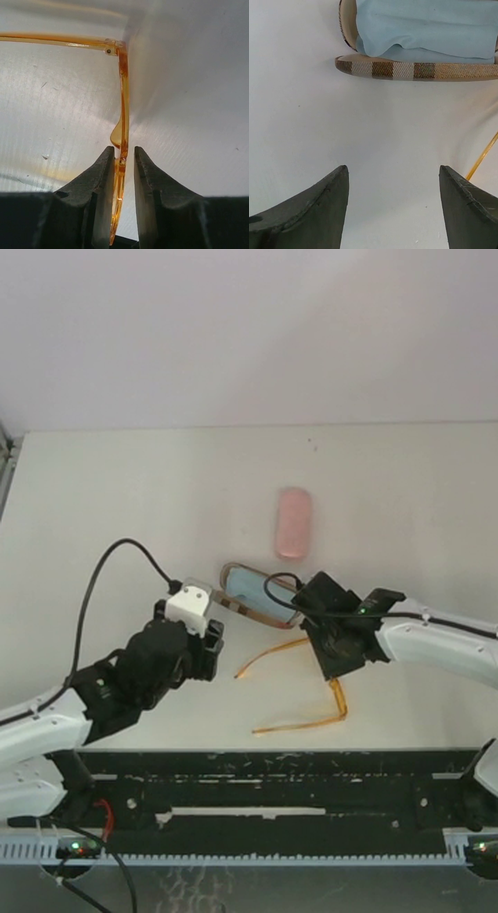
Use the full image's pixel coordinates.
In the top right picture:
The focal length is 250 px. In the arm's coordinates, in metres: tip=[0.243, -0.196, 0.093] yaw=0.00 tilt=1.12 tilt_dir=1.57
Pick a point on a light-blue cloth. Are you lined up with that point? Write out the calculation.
Light-blue cloth: at (428, 26)
Going straight down, the gripper lands at: (394, 183)
Gap right in the image: about 0.032 m
Gap up in the image: about 0.142 m
Image right, in the arm's axes = (cos(yaw), sin(yaw)) = (cos(0.00), sin(0.00)) = (1.000, 0.000)
Image up, in the arm's axes = (-sin(yaw), cos(yaw)) = (0.000, 1.000)
Move = gap right * image right + gap up * image up = 0.032 * (1.000, 0.000) + 0.142 * (0.000, 1.000) = (0.032, 0.142) m
Goal = tip + move = (0.243, -0.196) + (0.032, 0.142) = (0.275, -0.054) m
Length of the move = sqrt(0.032^2 + 0.142^2) = 0.146 m
Lined up (within 0.02 m)? 0.146 >= 0.02, so no
